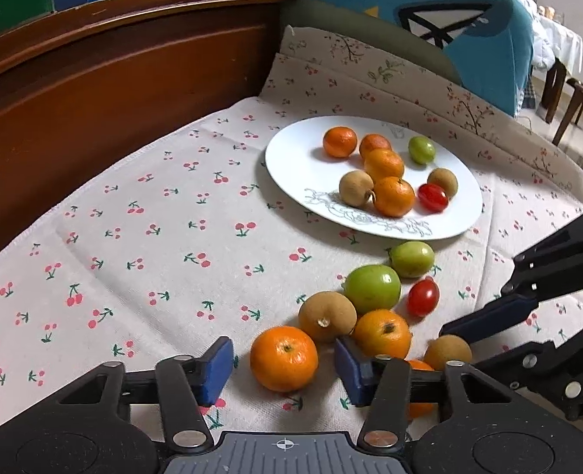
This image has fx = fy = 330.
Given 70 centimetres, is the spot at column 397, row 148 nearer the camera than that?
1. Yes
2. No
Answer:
1. Yes
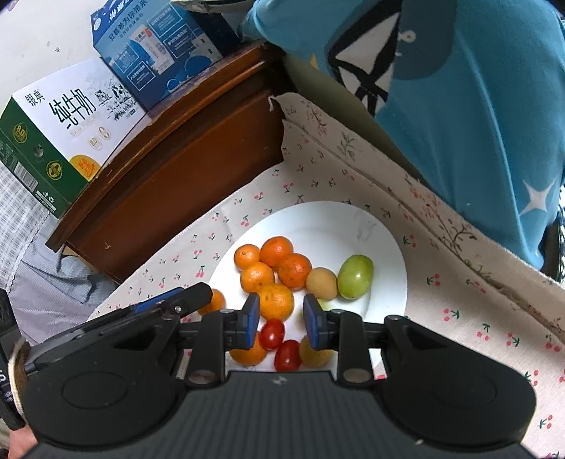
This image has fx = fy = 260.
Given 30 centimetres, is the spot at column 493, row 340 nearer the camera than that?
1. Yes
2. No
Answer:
1. Yes
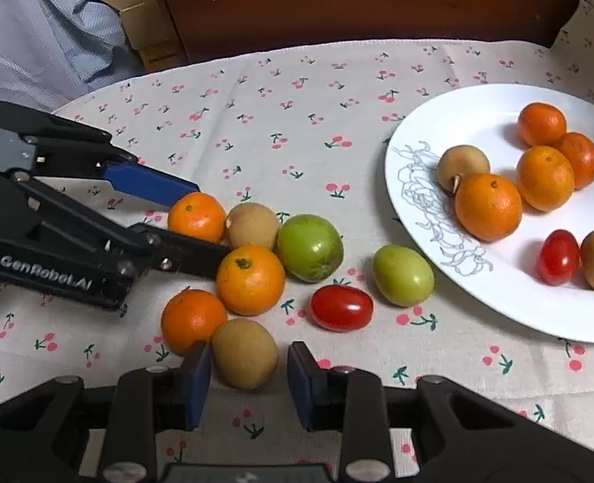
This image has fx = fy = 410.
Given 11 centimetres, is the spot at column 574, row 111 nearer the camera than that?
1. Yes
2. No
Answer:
2. No
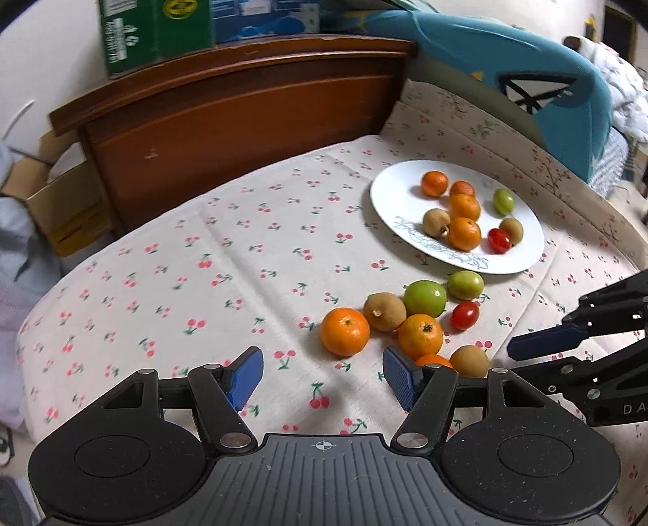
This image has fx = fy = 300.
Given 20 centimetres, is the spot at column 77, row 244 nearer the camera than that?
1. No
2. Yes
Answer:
1. No
